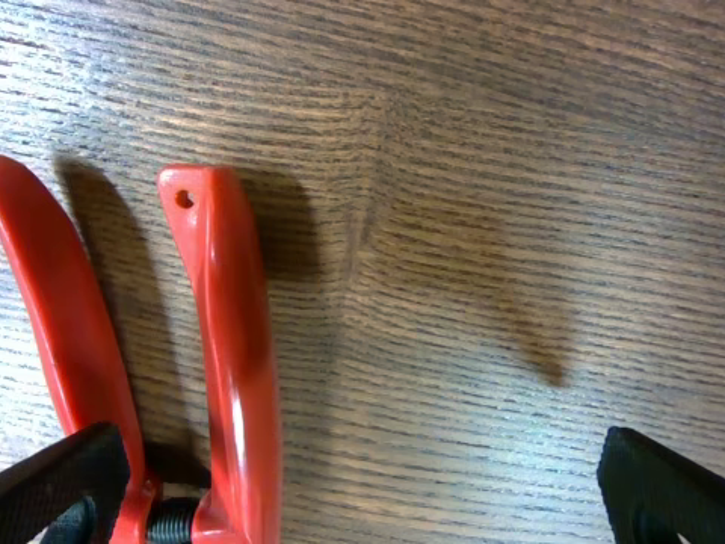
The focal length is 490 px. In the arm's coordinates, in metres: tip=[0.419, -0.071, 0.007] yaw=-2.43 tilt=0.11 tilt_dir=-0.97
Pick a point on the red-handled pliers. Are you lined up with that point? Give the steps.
Red-handled pliers: at (206, 204)
Spot straight below the gripper: (362, 399)
Offset right in the image ≈ -0.029 m
Offset up in the image ≈ 0.046 m
Image right, in the arm's axes = (cos(yaw), sin(yaw)) = (cos(-2.43), sin(-2.43)) = (-0.757, -0.653)
Image up, in the arm's axes = (-sin(yaw), cos(yaw)) = (0.653, -0.757)
Move = offset right * image right + offset up * image up = -0.029 * (-0.757, -0.653) + 0.046 * (0.653, -0.757) = (0.052, -0.016) m
New position = tip + move = (0.419, -0.071) + (0.052, -0.016) = (0.471, -0.087) m
Length of the move = sqrt(0.052^2 + (-0.016)^2) = 0.054 m
Lined up (within 0.02 m)? 0.054 >= 0.02, so no
